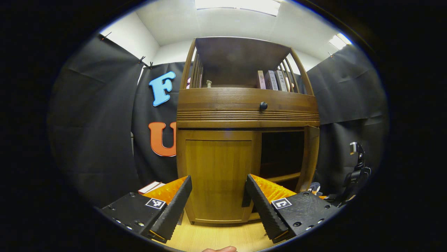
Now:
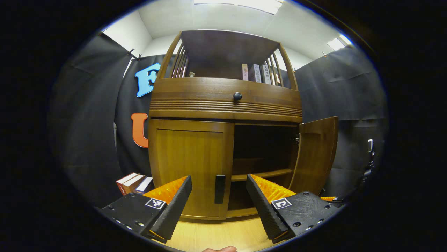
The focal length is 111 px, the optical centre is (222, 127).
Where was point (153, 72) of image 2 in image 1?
[167, 81]
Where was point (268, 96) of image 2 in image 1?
[289, 103]
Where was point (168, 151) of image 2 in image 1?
[198, 161]
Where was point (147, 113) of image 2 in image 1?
[165, 122]
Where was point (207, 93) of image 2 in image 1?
[234, 103]
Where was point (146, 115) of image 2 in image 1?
[164, 124]
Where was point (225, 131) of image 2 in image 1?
[253, 139]
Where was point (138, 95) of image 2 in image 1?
[154, 104]
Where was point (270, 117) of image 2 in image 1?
[292, 124]
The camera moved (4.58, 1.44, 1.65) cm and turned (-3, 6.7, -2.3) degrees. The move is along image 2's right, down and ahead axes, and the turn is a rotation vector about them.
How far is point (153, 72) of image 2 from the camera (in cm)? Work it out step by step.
Same point in image 1: (167, 81)
Lens distortion: too large to triangulate
Depth ≈ 68.0 cm
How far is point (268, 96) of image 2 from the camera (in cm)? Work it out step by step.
Same point in image 1: (289, 103)
Lens distortion: too large to triangulate
Depth ≈ 33.8 cm
